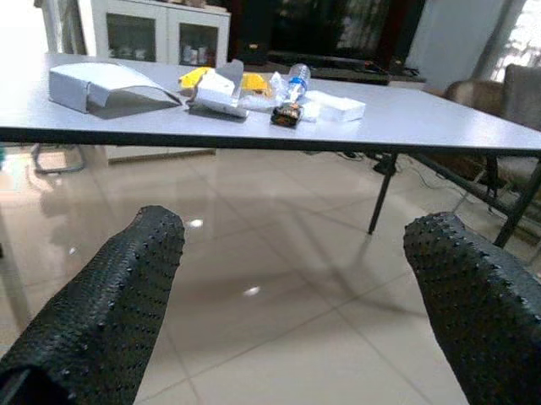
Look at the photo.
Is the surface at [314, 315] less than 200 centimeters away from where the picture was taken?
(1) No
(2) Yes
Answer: (2) Yes
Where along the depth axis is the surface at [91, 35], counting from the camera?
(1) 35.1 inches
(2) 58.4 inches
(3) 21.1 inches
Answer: (2) 58.4 inches
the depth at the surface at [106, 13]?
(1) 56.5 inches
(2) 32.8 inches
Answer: (1) 56.5 inches
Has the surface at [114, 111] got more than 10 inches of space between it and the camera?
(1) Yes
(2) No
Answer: (1) Yes
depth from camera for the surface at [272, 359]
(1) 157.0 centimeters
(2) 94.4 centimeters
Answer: (2) 94.4 centimeters
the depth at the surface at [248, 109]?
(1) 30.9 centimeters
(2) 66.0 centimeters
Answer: (2) 66.0 centimeters
